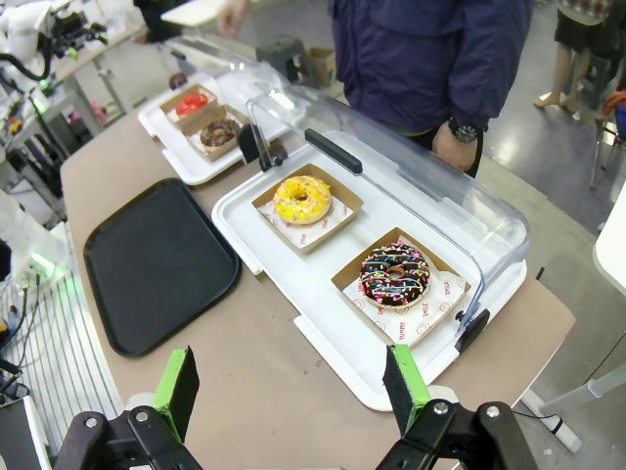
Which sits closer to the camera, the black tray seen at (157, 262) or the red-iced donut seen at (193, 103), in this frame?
The black tray
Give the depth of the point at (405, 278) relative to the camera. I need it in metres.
Roughly 0.444 m
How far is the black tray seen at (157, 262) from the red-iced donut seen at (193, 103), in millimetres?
Roughly 468 mm
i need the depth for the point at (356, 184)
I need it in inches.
Roughly 23.6 in
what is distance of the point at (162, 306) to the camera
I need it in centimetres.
Roughly 53.8 cm
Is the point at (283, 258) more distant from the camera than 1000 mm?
No
